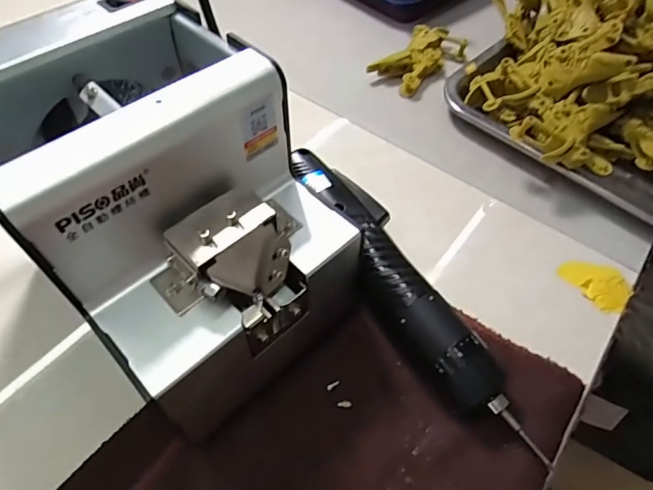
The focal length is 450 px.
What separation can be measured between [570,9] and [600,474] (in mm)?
891

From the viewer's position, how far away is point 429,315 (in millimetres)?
261

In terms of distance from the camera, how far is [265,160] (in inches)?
9.11

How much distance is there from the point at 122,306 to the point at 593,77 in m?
0.38

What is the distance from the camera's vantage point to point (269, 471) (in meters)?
0.23

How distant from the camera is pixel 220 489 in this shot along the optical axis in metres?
0.23

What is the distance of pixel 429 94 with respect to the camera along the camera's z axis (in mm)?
427

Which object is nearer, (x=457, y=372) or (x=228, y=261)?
(x=228, y=261)

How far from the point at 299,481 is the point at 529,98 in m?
0.33

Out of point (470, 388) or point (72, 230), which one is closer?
point (72, 230)

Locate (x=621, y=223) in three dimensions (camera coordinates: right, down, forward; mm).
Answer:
(222, -16, 340)

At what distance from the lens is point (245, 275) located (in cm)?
20.3

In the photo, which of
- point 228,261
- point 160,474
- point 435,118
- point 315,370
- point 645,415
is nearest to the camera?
point 228,261

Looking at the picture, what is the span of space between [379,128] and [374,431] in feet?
0.87

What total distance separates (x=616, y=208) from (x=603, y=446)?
0.77m

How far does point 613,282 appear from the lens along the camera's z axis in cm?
31.3

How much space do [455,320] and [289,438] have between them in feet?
0.37

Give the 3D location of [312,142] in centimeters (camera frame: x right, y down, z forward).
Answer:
(-1.3, -9.2, 40.8)

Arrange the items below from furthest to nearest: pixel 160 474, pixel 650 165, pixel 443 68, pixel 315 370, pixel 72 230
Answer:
1. pixel 443 68
2. pixel 650 165
3. pixel 315 370
4. pixel 160 474
5. pixel 72 230

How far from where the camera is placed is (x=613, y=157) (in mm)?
377

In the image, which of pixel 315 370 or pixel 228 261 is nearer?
pixel 228 261

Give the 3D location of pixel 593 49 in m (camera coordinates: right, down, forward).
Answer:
(0.213, -0.156, 0.360)

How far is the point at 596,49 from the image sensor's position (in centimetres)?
36.3
